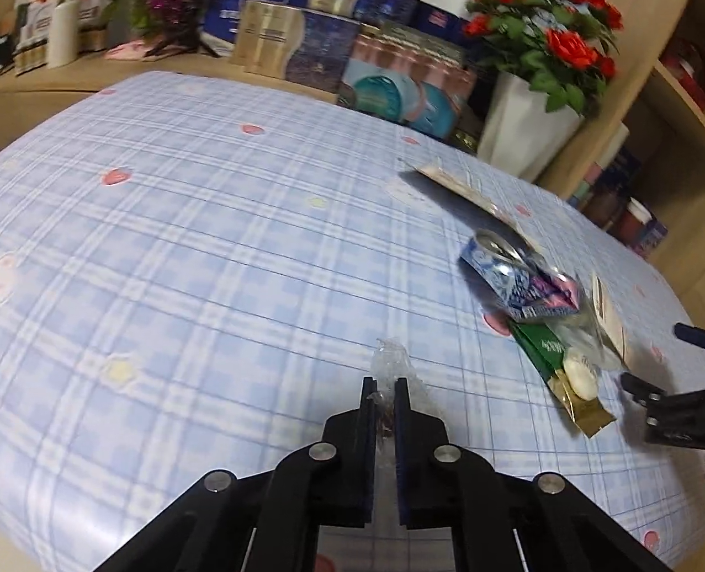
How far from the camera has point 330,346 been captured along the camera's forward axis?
0.178m

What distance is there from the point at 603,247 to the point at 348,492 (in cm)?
60.0

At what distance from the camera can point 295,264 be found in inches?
8.34

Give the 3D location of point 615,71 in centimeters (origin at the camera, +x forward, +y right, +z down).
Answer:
(38.0, 46.1, -40.2)

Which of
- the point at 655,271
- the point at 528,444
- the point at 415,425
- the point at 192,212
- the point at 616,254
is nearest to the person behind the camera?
the point at 415,425

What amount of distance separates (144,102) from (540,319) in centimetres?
49.2

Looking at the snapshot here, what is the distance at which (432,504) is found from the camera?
5.7 centimetres

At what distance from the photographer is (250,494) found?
0.206 feet

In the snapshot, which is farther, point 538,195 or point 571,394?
point 538,195

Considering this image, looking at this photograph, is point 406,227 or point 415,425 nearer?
point 415,425

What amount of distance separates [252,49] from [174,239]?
62.0cm

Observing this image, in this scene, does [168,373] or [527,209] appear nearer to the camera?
[168,373]

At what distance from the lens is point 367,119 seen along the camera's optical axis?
1.515 ft

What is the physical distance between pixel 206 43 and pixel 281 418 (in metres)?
0.908

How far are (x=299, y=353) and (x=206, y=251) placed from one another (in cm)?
8.9

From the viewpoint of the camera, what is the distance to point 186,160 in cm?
26.0

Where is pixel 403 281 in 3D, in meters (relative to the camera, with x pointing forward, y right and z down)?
(0.232, 0.035, -0.003)

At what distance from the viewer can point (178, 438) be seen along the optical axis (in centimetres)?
12.0

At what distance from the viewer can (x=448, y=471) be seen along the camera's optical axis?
0.063 metres

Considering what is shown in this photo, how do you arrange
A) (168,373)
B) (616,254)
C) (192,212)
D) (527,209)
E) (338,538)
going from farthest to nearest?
(616,254), (527,209), (192,212), (168,373), (338,538)

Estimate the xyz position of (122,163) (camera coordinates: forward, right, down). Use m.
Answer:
(0.232, -0.202, -0.107)

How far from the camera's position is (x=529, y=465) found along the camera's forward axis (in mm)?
156

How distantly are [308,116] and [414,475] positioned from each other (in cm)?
43.6
